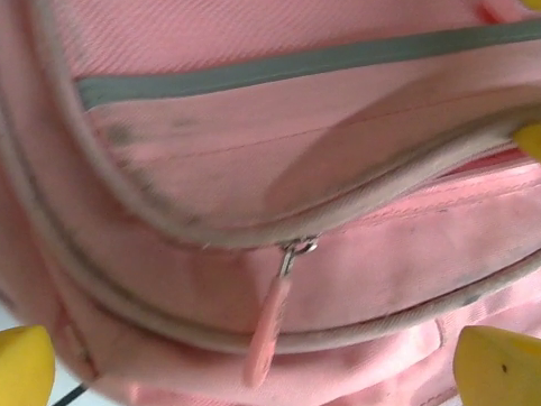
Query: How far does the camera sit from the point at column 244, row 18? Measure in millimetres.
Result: 150 mm, roughly.
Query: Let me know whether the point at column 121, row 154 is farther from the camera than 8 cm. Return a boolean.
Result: True
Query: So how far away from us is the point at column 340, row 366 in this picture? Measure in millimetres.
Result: About 143 mm.
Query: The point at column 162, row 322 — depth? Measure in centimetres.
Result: Its depth is about 12.7 cm.
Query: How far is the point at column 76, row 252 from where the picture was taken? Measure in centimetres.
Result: Depth: 12.4 cm.
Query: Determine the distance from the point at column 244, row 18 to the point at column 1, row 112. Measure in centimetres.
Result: I'd say 8.3 cm.
